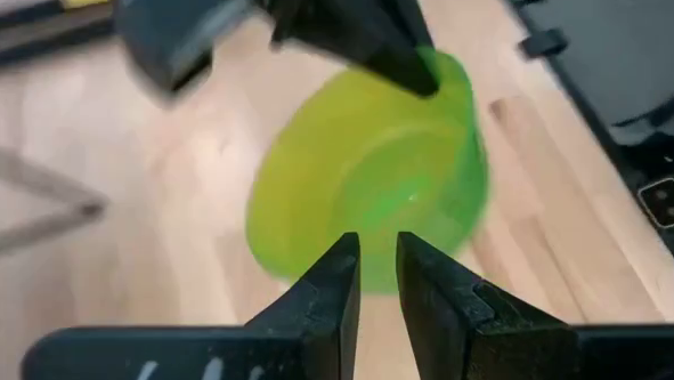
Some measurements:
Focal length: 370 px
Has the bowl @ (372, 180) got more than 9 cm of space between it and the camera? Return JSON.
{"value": true}
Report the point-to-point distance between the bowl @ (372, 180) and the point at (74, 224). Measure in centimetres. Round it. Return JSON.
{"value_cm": 34}
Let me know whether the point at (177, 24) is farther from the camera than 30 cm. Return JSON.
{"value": false}
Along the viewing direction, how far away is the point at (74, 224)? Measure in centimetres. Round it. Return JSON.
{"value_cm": 38}
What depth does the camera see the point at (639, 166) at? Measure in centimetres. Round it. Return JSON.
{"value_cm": 38}
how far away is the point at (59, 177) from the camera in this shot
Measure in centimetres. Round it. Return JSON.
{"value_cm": 40}
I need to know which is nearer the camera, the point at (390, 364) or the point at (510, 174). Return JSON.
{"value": "point at (390, 364)"}
